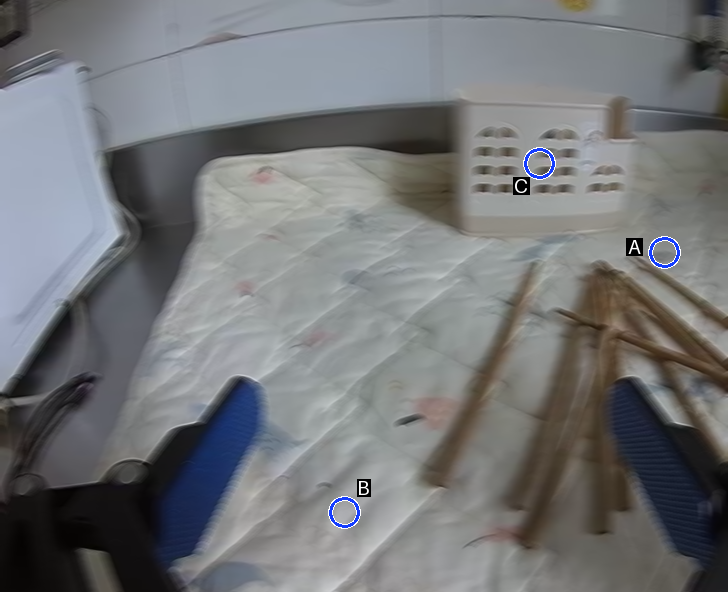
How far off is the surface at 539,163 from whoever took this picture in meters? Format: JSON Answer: {"estimate_m": 0.376}
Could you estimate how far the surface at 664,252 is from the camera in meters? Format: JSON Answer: {"estimate_m": 0.368}
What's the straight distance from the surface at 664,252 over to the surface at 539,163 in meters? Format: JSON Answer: {"estimate_m": 0.169}
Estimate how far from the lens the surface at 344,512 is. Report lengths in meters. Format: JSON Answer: {"estimate_m": 0.217}
